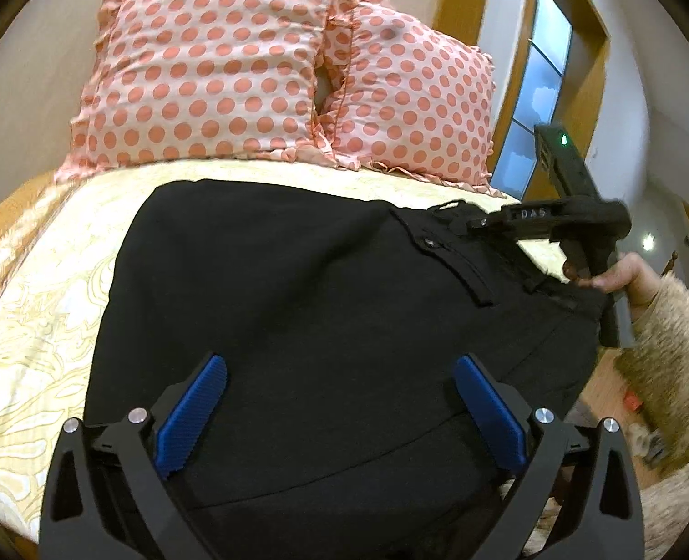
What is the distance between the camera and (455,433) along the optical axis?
3.75 inches

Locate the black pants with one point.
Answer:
(325, 302)

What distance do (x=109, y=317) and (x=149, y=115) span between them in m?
0.38

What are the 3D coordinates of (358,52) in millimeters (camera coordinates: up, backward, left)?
(446, -416, -28)

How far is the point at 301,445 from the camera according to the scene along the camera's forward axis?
0.289ft

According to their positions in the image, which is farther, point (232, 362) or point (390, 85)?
point (390, 85)

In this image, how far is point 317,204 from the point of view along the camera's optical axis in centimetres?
20.2

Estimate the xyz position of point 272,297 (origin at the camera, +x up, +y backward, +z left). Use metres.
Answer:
(-0.009, -0.135, 0.035)

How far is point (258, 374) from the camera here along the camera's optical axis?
110 millimetres

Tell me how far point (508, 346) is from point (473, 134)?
54.7 cm

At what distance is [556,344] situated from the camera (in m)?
0.15

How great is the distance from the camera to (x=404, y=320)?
148mm

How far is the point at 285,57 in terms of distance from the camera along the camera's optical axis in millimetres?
353

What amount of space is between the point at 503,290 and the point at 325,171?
31.9 cm

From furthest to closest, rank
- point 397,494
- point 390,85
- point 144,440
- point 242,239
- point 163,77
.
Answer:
point 390,85
point 163,77
point 242,239
point 397,494
point 144,440

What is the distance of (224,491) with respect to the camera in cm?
6.5

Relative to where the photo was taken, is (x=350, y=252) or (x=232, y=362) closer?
(x=232, y=362)

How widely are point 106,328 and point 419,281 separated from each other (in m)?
0.18
